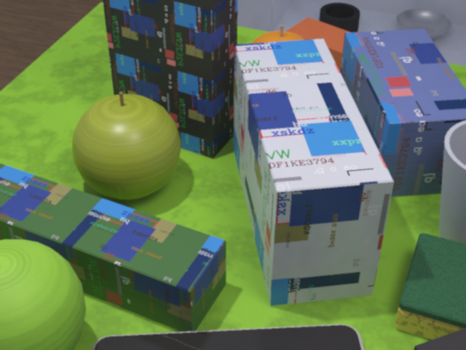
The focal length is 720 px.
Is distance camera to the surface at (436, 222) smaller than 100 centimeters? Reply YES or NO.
YES.

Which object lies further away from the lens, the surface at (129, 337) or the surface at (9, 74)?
surface at (9, 74)

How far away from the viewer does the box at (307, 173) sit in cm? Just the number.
40

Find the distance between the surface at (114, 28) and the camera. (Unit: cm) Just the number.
54

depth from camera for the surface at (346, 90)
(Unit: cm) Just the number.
47

